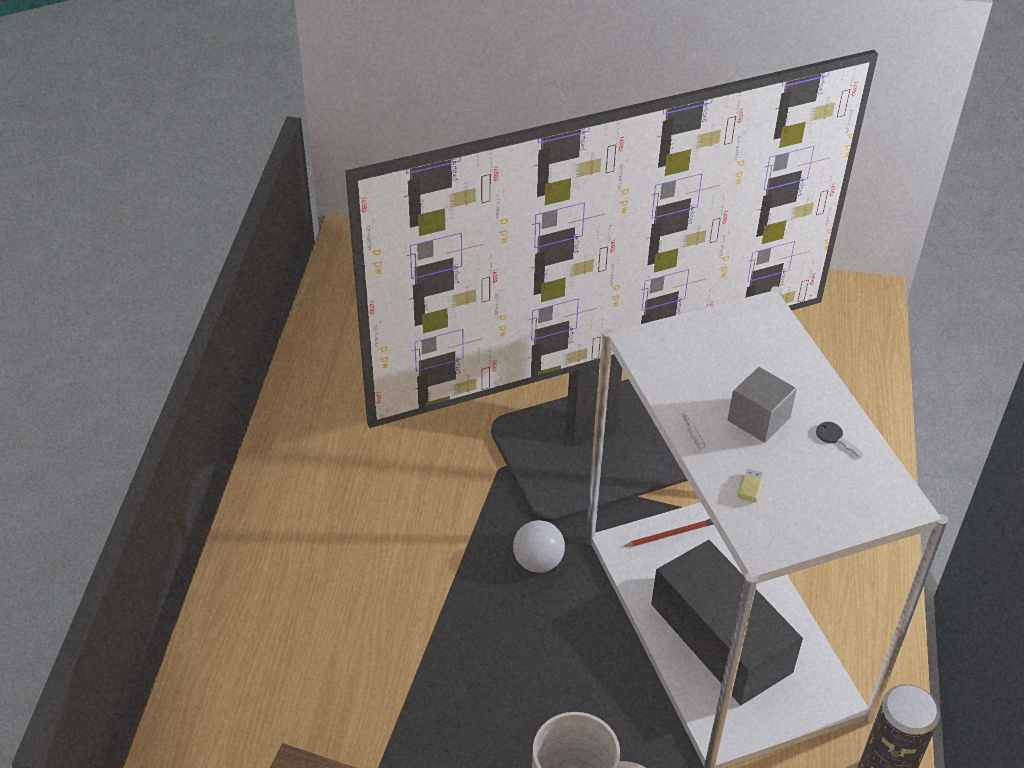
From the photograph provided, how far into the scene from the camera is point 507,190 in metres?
1.397

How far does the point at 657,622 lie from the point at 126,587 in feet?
1.814

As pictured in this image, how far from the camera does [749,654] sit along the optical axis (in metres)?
1.456

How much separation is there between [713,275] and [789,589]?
1.156 feet

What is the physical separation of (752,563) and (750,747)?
31.9cm

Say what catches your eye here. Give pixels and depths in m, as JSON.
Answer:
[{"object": "ball", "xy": [538, 546], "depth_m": 1.579}]

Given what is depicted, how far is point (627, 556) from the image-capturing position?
1.619 metres

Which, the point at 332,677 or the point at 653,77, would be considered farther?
the point at 653,77

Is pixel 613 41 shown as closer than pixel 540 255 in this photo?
No

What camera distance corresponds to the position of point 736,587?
1.512m

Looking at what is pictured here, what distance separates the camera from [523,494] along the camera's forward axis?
1.684 meters

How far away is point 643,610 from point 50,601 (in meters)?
1.276

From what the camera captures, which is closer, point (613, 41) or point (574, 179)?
point (574, 179)

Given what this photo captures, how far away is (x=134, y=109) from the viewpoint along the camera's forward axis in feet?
11.169

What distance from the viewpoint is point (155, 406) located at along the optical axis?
2760 mm

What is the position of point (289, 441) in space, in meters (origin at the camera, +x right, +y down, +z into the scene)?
(-0.266, 0.069, 1.746)

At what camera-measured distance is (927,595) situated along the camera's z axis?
2.484 metres

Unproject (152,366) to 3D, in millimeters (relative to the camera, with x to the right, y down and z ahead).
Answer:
(-697, -34, 2832)
